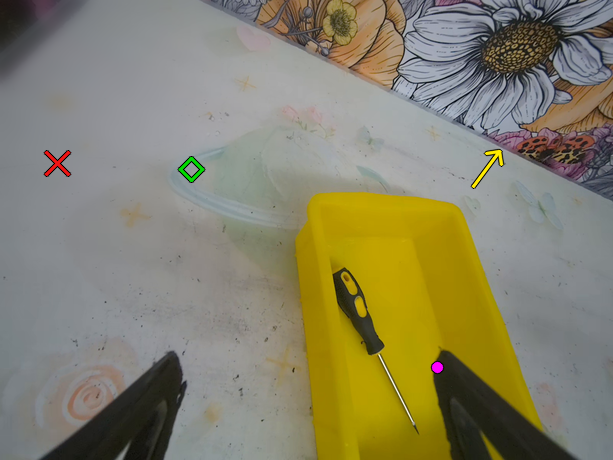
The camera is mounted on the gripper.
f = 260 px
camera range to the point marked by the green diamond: 27.4 centimetres
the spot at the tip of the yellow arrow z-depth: 50.3 centimetres
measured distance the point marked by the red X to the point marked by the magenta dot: 32.2 centimetres
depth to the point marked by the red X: 23.4 centimetres
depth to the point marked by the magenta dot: 9.7 centimetres
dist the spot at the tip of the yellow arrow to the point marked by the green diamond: 56.3 centimetres
